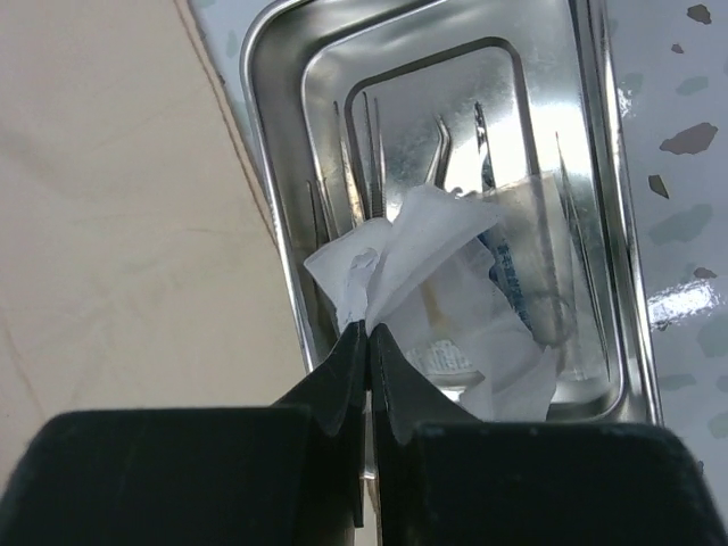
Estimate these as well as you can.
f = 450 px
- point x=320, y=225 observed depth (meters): 0.256
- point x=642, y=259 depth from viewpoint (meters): 0.207
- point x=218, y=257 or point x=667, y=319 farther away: point x=218, y=257
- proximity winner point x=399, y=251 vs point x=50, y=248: point x=399, y=251
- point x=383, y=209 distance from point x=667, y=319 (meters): 0.149
